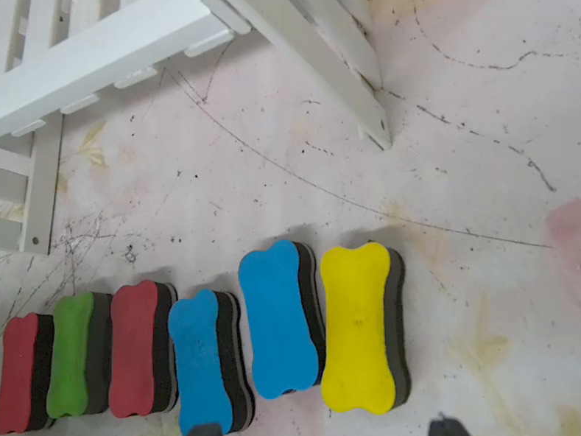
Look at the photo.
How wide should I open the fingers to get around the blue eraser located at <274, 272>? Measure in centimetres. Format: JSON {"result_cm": 3.9}
